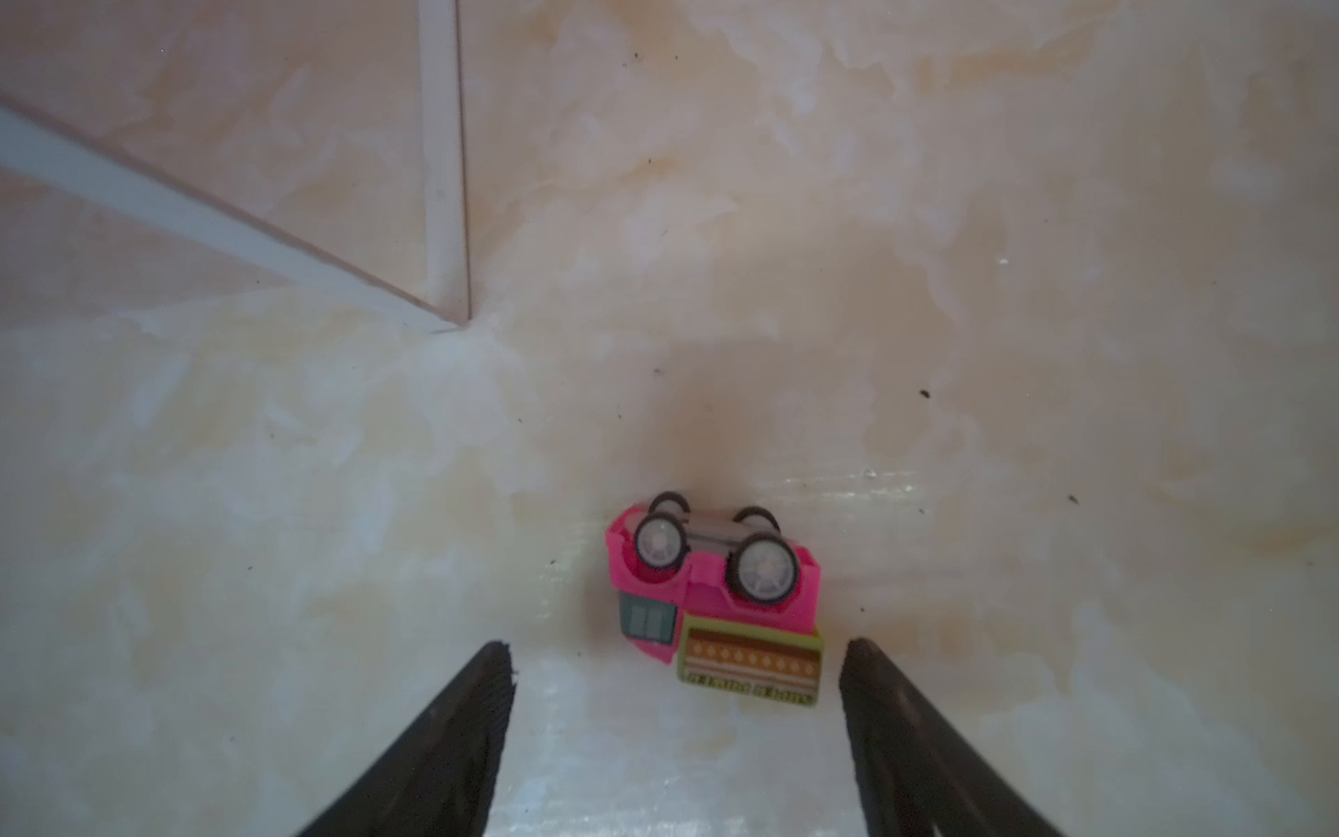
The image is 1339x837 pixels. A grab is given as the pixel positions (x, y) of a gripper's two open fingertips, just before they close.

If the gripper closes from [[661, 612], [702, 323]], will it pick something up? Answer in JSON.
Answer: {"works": false, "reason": "finger_hits_object"}

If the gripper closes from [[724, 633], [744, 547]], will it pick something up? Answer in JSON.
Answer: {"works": false, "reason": "too_narrow"}

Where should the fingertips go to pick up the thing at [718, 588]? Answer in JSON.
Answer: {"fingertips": [[688, 702], [729, 469]]}

